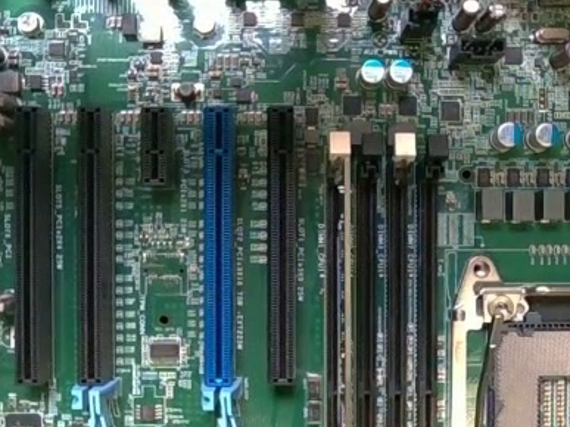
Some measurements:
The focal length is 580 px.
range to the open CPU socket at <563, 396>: 19.1 cm
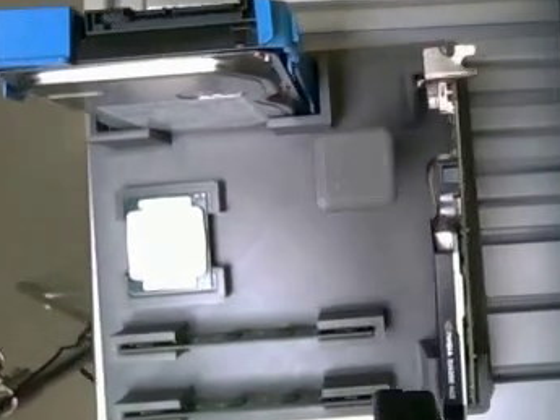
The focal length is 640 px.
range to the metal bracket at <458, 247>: 27.6 cm
